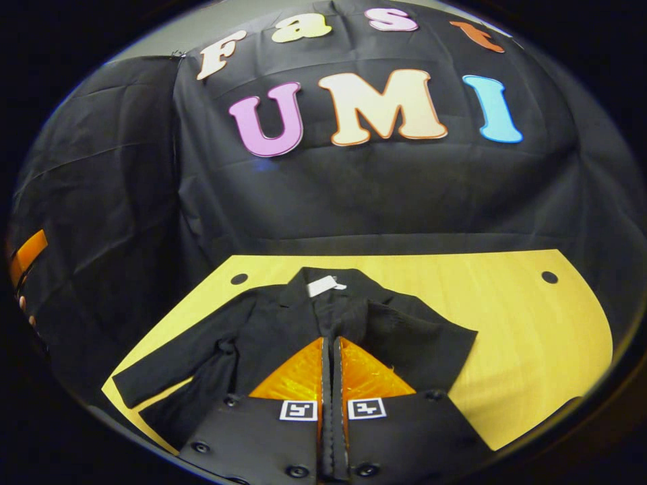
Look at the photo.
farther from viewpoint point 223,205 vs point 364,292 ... Point 223,205
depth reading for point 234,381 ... 0.262 metres
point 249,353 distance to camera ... 0.322 metres
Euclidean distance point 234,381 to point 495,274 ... 0.592 metres
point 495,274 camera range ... 0.407 metres
